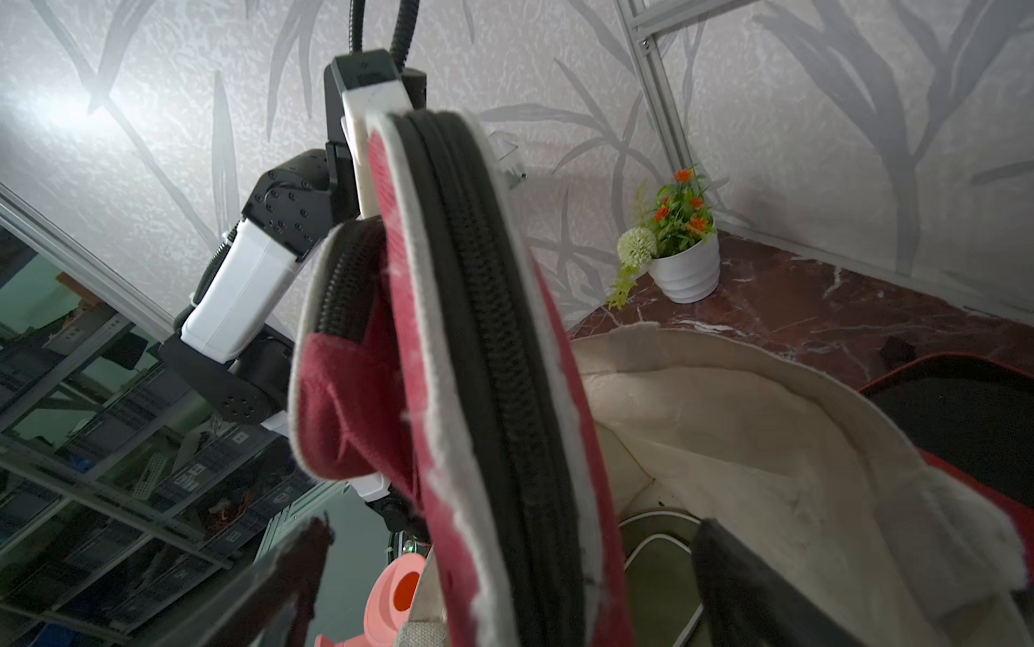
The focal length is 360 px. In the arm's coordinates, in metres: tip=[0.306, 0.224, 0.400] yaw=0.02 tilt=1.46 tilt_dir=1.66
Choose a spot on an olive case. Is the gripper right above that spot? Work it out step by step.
Olive case: pixel (659, 566)
Spot straight below the gripper: below the image
Gap right in the image: about -0.028 m
Gap up in the image: about 0.145 m
Image right, in the arm's axes = (cos(yaw), sin(yaw)) = (cos(0.02), sin(0.02)) = (1.000, 0.020)
Image up, in the arm's axes = (-sin(yaw), cos(yaw)) = (-0.020, 1.000)
Move = gap right * image right + gap up * image up = -0.028 * (1.000, 0.020) + 0.145 * (-0.020, 1.000) = (-0.031, 0.144) m
Goal = tip + move = (0.306, 0.224) + (-0.031, 0.144) = (0.275, 0.368) m
Distance to move = sqrt((-0.031)^2 + 0.144^2) = 0.147 m
Lined up (within 0.02 m)? 0.147 >= 0.02, so no
